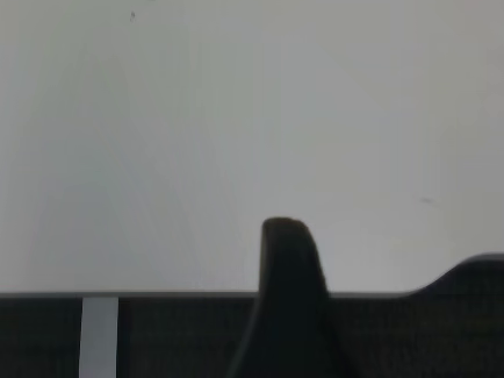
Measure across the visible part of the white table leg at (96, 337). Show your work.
Physical span ~ 6.2 cm
Opposite edges: (80, 337), (116, 338)
Span in pixels = sqrt((116 - 80)**2 + (338 - 337)**2) = 36 px
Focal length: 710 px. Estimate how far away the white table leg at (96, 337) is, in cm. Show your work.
Distance = focal length * physical span / span in pixels = 710 * 6.2 / 36 = 122.3 cm
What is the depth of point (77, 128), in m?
0.544
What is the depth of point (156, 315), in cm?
124.8
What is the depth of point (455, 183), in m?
0.518
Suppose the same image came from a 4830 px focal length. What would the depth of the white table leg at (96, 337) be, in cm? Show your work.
Distance = focal length * physical span / span in pixels = 4830 * 6.2 / 36 = 831.8 cm
